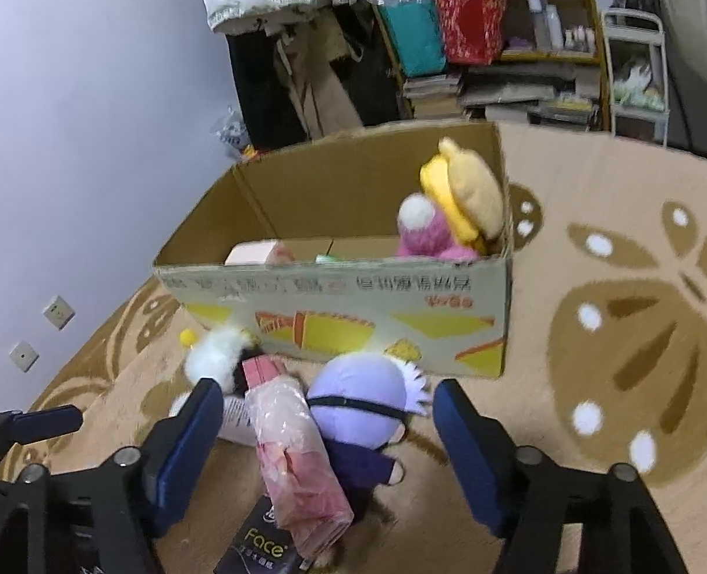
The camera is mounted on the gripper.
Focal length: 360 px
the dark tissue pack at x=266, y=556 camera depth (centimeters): 15
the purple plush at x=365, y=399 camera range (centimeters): 19
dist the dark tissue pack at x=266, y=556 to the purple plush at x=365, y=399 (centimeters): 11
